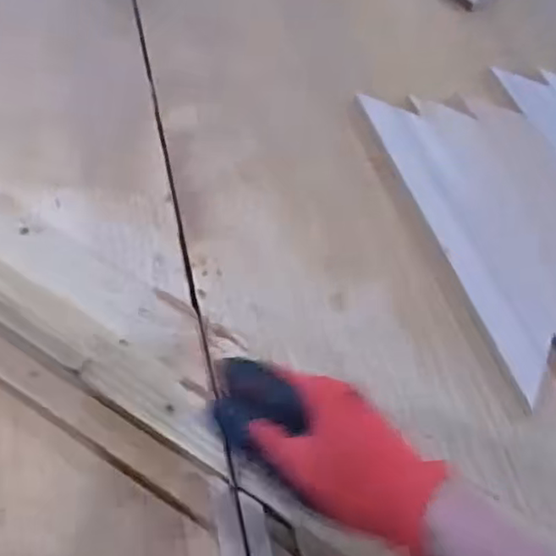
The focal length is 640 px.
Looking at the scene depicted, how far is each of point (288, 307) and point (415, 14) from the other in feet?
1.655

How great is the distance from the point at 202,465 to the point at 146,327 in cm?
13.2

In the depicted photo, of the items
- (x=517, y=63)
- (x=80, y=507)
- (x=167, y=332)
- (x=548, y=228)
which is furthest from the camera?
(x=517, y=63)

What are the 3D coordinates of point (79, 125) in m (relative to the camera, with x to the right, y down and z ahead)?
(-0.224, -0.171, 0.707)

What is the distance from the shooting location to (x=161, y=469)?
0.495 meters

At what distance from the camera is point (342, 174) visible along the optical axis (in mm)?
690

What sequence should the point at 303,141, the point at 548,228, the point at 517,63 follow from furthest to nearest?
the point at 517,63 > the point at 303,141 > the point at 548,228

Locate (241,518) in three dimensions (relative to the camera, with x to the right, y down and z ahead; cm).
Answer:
(-2.6, 17.0, 46.3)

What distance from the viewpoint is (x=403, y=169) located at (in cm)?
69.7

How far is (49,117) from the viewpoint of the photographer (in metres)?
0.708

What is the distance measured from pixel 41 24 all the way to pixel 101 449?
569mm

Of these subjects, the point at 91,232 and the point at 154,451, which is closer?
the point at 154,451

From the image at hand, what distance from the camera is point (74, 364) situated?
51.6 cm

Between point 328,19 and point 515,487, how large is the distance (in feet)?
2.078

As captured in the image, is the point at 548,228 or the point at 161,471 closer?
the point at 161,471

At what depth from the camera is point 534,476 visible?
0.535m

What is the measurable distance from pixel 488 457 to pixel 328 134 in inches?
14.96

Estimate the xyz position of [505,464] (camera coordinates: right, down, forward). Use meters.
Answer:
(0.188, 0.153, 0.537)

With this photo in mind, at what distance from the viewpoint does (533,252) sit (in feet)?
2.010

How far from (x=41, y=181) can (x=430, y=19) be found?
1.838 ft

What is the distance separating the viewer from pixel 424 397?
0.560m

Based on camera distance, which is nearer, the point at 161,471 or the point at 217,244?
the point at 161,471

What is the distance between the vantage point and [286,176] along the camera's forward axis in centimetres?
68.9
